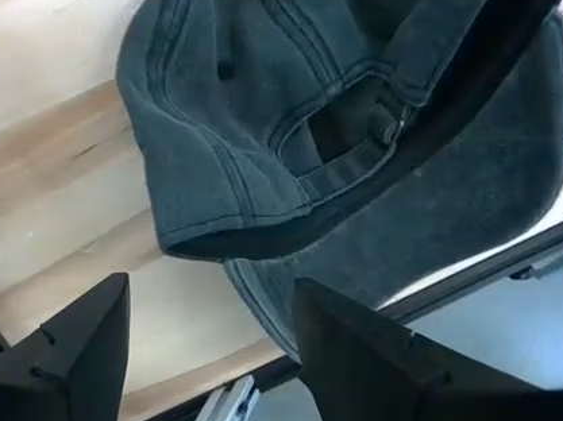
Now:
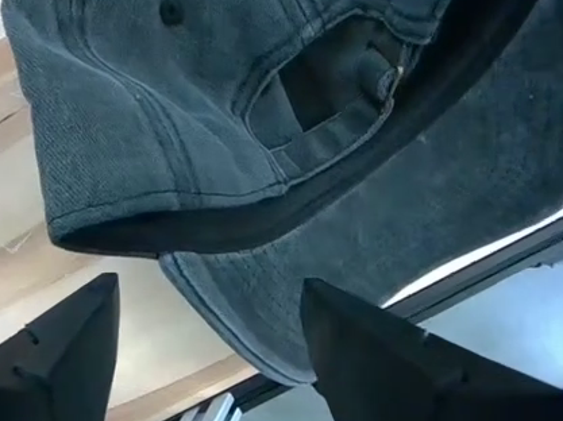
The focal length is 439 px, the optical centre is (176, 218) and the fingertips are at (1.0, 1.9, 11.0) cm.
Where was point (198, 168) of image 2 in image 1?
[252, 196]
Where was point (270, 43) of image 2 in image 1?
[302, 98]
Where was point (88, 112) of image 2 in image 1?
[184, 158]
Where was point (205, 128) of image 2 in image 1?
[252, 163]
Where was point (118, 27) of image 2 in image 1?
[187, 83]
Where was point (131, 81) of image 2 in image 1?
[201, 128]
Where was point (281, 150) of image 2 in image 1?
[305, 178]
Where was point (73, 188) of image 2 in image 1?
[178, 212]
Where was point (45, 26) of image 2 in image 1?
[140, 85]
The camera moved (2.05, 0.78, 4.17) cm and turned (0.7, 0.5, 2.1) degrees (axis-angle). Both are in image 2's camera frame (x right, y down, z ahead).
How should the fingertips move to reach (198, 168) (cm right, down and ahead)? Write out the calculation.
In image 1: (252, 196)
Lens distortion: small
Corrected for the turn = (252, 196) rotated by (-0.7, -0.5, -2.1) degrees = (247, 199)
Disparity in x = 247 - 198 = 49 px
Pixels from centre = 247 - 176 = 71 px
Depth = (focal length × move right - pixels from centre × move ahead) / disparity = (439 × 2.05 - 71 × 4.17) / 49 = (899.95 - 296.07) / 49 = 603.88 / 49 = 12.3 cm
Right of the camera = (x - centre x) × depth / focal length = (198 - 176) × 12.3 / 439 = 0.6 cm
Down from the camera = (y - centre y) × depth / focal length = (168 - 218) × 12.3 / 439 = -1.4 cm
From the fingertips = (right, down, depth) - fingertips = (0.6, -1.4, 12.3) - (1.0, 1.9, 11.0) = (-0.4, -3.3, 1.3) cm
If I closed now, would that point be between the fingertips? no
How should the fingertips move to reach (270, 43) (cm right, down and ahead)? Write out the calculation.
In image 1: (302, 98)
Lens distortion: small
Corrected for the turn = (302, 98) rotated by (-0.7, -0.5, -2.1) degrees = (293, 100)
Disparity in y = 100 - 43 = 57 px
Pixels from centre = 100 - 218 = -118 px
Depth = (focal length × move down - pixels from centre × move ahead) / disparity = (439 × 0.78 - (-118) × 4.17) / 57 = (342.42 - (-492.06)) / 57 = 834.48 / 57 = 14.6 cm
Right of the camera = (x - centre x) × depth / focal length = (270 - 176) × 14.6 / 439 = 3.1 cm
Down from the camera = (y - centre y) × depth / focal length = (43 - 218) × 14.6 / 439 = -5.8 cm
From the fingertips = (right, down, depth) - fingertips = (3.1, -5.8, 14.6) - (1.0, 1.9, 11.0) = (2.1, -7.7, 3.6) cm
If I closed now, would that point be between the fingertips? no
